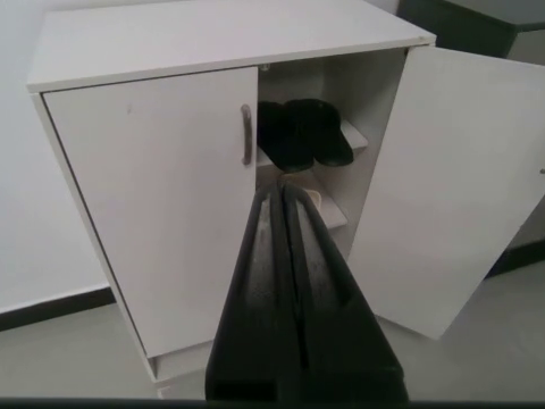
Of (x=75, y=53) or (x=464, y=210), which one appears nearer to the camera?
(x=75, y=53)

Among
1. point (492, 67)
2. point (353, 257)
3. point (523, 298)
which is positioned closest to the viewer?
point (492, 67)

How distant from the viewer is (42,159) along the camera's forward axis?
2.498ft

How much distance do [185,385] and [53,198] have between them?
587 mm

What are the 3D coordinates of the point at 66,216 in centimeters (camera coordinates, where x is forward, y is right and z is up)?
(87.5, -49.9, -2.9)

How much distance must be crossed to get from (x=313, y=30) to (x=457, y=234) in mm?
465

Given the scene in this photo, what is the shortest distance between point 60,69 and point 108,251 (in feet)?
0.943

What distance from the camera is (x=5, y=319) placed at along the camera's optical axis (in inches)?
39.72

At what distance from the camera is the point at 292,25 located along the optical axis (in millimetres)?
552

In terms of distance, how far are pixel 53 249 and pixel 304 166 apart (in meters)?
0.695

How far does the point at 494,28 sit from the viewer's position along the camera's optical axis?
637 mm

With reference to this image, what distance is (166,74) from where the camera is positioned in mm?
433

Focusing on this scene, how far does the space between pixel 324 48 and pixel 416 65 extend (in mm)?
174

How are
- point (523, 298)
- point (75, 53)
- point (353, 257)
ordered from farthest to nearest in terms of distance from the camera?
point (523, 298) → point (353, 257) → point (75, 53)

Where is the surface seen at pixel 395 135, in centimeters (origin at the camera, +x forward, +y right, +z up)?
(66.2, 21.2, 11.9)

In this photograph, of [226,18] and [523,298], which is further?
[523,298]

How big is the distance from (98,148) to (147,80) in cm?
10.8

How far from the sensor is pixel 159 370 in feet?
3.232

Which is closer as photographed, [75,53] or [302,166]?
[75,53]

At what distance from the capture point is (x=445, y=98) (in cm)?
59.1

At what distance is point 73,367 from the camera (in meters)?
0.982

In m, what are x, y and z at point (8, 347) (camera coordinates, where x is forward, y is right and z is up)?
(1.003, -0.745, -0.403)

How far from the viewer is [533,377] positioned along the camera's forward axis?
1114mm
